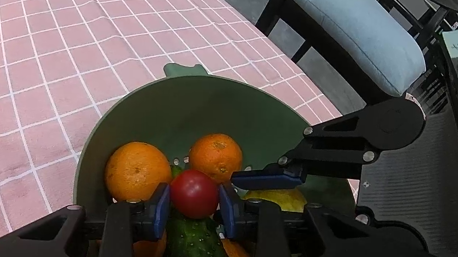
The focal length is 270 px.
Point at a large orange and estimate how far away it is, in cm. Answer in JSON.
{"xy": [138, 171], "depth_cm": 16.4}
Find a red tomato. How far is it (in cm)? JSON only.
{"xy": [194, 193], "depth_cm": 15.6}
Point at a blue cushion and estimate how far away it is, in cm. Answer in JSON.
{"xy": [341, 16], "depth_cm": 45.7}
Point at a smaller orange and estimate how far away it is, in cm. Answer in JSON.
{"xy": [215, 153], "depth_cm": 21.6}
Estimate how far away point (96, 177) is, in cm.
15.6
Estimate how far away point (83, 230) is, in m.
0.09
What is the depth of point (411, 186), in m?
0.10
